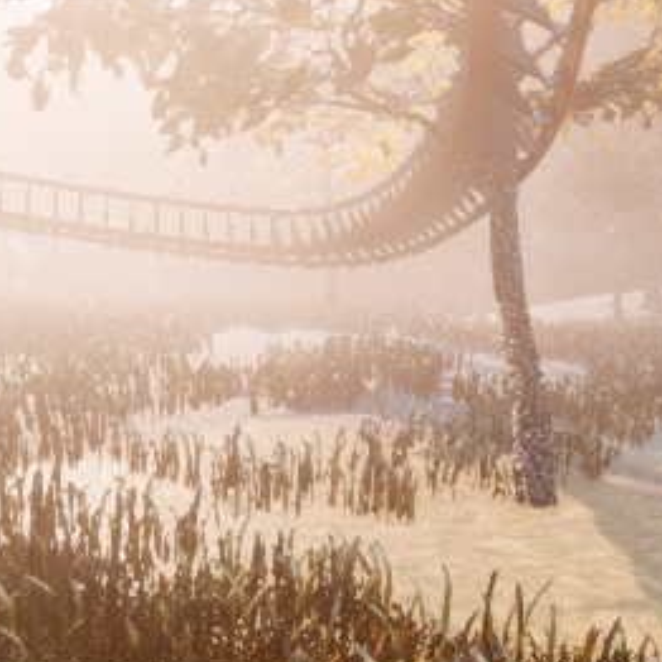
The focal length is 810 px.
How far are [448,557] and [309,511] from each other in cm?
295

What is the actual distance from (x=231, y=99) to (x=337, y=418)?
9.62m

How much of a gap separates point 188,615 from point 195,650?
0.64 meters

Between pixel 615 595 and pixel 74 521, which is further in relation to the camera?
pixel 74 521

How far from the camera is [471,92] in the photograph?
544 inches

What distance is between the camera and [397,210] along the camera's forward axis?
2373 cm

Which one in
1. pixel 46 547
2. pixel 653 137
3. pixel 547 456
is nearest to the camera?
pixel 46 547

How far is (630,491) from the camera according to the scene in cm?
1627

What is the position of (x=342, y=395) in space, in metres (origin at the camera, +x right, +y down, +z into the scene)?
(0.36, 1.98, 23.05)

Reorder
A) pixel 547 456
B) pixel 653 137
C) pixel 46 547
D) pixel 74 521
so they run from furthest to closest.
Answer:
pixel 653 137 > pixel 547 456 > pixel 74 521 > pixel 46 547

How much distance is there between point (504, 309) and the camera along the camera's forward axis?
15.6m

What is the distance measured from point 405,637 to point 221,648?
2.00 meters

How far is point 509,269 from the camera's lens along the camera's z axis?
15.5 metres

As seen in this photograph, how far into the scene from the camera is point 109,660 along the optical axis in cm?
827

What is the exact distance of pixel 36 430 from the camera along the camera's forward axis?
18.5 m

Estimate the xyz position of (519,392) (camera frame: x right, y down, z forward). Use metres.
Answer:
(3.61, 1.27, 15.34)

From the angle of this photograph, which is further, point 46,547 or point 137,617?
point 46,547

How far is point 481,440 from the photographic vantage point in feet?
63.7

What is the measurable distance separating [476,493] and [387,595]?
6.49 meters

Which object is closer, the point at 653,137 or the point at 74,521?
the point at 74,521

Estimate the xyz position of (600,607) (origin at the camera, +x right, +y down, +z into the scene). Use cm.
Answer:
(362, 372, 1018)

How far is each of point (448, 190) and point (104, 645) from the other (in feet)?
47.0

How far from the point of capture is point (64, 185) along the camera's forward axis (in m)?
31.3
